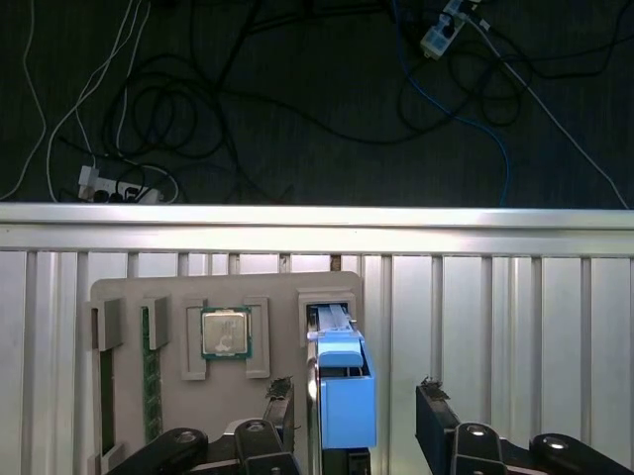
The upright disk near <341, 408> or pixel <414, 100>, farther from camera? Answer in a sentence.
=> Of the upright disk near <341, 408> and pixel <414, 100>, the one sitting further away is pixel <414, 100>.
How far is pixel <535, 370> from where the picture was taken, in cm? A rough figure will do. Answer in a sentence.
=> The estimated depth of pixel <535, 370> from the camera is 31 centimeters.
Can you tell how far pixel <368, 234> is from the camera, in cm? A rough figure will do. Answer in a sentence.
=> The z-distance from the camera to pixel <368, 234> is 31 centimeters.
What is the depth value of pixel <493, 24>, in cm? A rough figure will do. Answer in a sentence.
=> Along the camera's viewing axis, pixel <493, 24> is 114 centimeters out.
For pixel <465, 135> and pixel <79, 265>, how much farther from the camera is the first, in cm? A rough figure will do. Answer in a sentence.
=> How much farther pixel <465, 135> is than pixel <79, 265> from the camera: 84 centimeters.
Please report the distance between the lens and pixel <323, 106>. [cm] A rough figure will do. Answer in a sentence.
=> Pixel <323, 106> has a depth from the camera of 114 centimeters.
